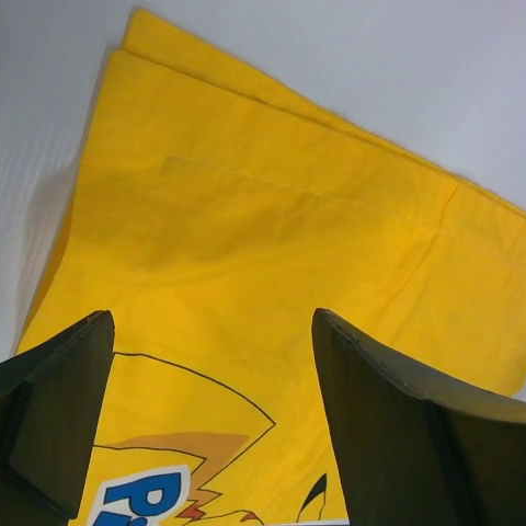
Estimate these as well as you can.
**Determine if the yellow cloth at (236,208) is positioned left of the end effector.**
no

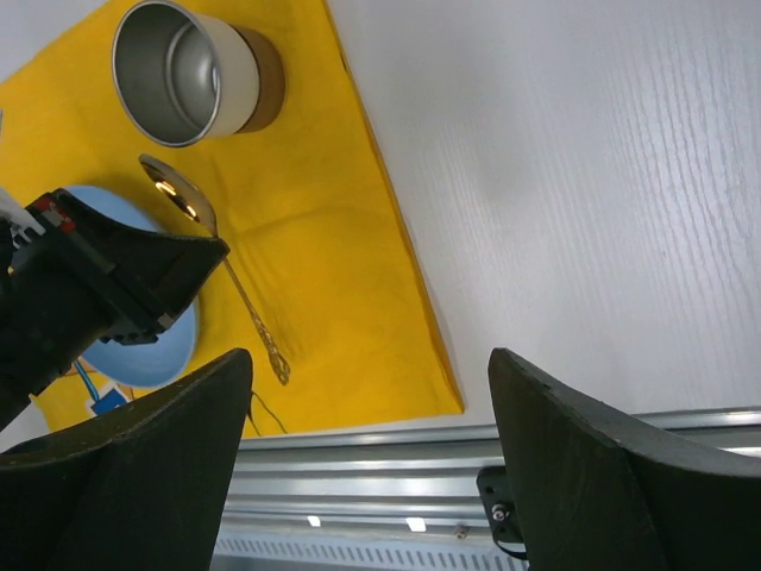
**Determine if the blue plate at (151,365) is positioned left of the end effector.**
yes

